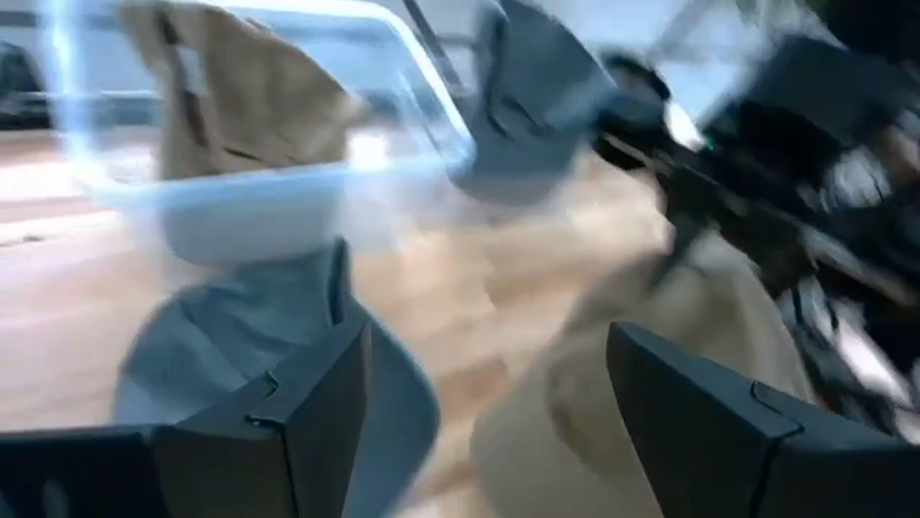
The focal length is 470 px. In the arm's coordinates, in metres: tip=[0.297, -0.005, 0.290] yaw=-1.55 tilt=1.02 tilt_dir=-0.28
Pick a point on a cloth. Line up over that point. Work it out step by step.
Cloth: pixel (260, 112)
Spot straight below the gripper: (301, 502)
Error right in the image ≈ -0.101 m
Error up in the image ≈ 0.294 m
Image right, in the arm's axes = (cos(yaw), sin(yaw)) = (cos(-1.55), sin(-1.55)) = (0.021, -1.000)
Image up, in the arm's axes = (-sin(yaw), cos(yaw)) = (1.000, 0.021)
Move = error right × image right + error up × image up = -0.101 × (0.021, -1.000) + 0.294 × (1.000, 0.021) = (0.292, 0.107) m
New position = tip + move = (0.297, -0.005) + (0.292, 0.107) = (0.589, 0.102) m
Length of the move = √(0.292² + 0.107²) = 0.311 m
Lined up before moving (within 0.02 m)? 0.311 ≥ 0.02, so no
